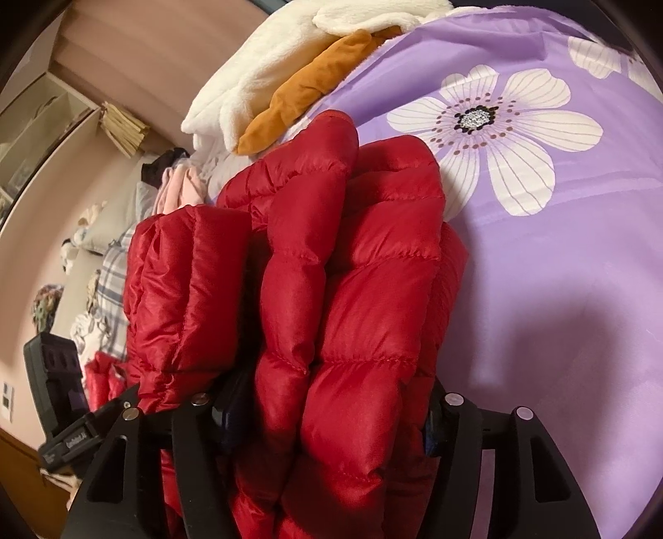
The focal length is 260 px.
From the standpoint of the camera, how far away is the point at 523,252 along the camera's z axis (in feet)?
0.363

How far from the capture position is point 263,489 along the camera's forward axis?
6.9 cm

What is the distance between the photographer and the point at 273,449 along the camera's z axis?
0.077 meters

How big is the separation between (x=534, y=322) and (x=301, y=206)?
0.391 feet

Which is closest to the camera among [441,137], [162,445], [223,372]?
[162,445]

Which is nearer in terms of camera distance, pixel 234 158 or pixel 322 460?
pixel 322 460

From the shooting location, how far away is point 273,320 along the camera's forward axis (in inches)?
3.36

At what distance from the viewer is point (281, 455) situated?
77 millimetres

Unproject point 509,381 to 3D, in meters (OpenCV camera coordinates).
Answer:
(0.086, 0.046, 0.095)

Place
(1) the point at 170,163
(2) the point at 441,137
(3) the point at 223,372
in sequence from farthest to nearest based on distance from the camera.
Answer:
(1) the point at 170,163
(2) the point at 441,137
(3) the point at 223,372

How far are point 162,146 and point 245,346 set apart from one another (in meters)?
1.786

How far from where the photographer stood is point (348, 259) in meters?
0.093

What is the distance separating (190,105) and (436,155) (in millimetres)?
1456

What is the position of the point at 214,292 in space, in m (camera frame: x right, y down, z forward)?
(-0.044, 0.003, 0.089)

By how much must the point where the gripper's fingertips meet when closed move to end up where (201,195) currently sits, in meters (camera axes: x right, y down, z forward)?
(-0.328, -0.263, 0.431)

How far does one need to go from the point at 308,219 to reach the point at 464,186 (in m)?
0.136

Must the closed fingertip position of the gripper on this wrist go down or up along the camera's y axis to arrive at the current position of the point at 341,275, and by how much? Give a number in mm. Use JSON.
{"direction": "up", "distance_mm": 40}

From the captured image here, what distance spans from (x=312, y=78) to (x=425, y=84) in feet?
0.521

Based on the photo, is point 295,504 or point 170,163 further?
point 170,163

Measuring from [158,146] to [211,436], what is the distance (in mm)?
1838

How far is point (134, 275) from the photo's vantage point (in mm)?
90

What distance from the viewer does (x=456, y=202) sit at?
0.157 meters

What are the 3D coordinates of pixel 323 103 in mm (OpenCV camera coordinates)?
(-10, -257, 297)

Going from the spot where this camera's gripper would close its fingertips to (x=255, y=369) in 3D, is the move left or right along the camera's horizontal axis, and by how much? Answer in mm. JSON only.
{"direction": "left", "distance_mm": 30}

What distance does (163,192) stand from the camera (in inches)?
22.17

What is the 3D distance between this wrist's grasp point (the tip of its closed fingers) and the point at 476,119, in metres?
0.238
